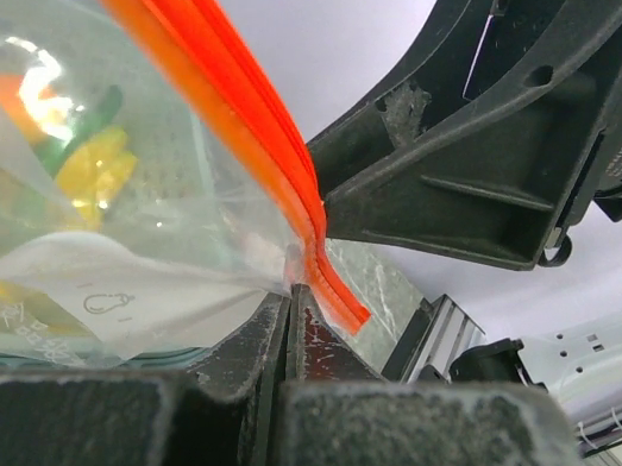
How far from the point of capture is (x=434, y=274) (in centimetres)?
77.4

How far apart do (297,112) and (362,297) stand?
343mm

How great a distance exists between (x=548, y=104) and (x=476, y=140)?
0.029 metres

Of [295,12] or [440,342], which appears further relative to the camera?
[295,12]

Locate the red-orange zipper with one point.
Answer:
(231, 94)

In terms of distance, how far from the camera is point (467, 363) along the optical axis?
0.452 metres

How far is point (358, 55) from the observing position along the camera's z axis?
714 mm

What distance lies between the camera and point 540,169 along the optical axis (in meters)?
0.161

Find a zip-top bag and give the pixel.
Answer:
(112,296)

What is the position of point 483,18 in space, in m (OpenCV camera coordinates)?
(0.070, -0.086, 0.187)

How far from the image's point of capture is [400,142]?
19.1 centimetres

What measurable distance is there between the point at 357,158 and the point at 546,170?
68 millimetres

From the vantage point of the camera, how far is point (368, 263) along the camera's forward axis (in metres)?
0.699

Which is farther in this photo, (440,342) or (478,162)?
(440,342)

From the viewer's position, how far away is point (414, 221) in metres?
0.156

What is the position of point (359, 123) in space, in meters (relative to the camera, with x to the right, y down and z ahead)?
(0.019, -0.042, 0.180)

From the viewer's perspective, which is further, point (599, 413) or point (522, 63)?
point (599, 413)

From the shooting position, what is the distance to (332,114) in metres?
0.764

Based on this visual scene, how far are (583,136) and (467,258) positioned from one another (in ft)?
0.176
